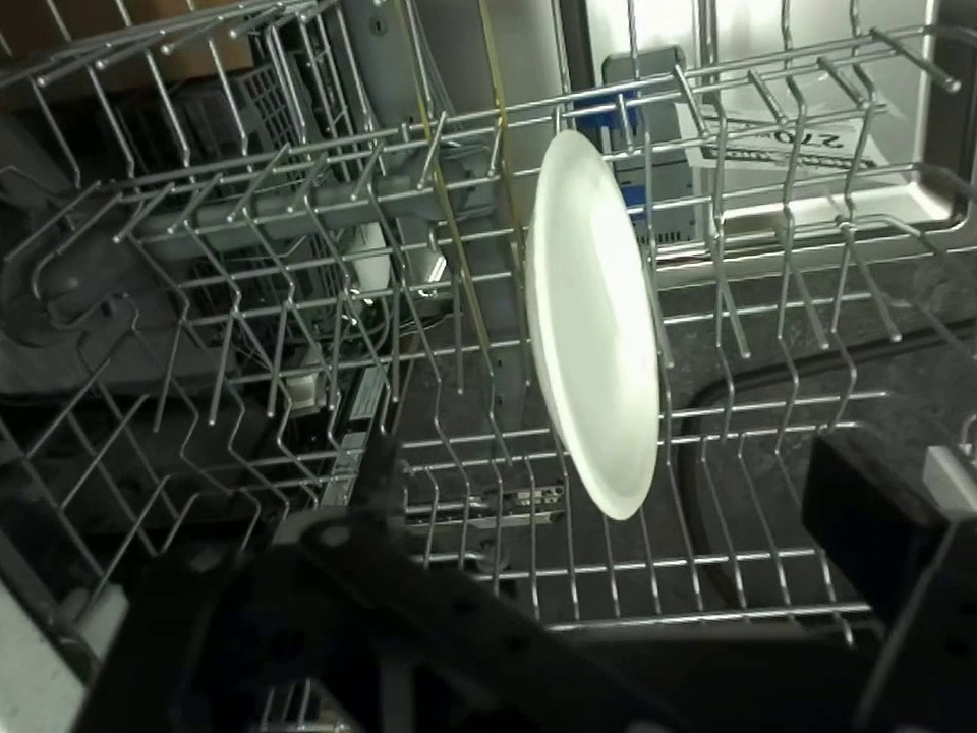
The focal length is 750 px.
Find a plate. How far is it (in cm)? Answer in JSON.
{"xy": [592, 327], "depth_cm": 37.6}
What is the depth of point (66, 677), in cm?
25.0
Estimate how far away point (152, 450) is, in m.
0.527
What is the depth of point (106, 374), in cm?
49.4
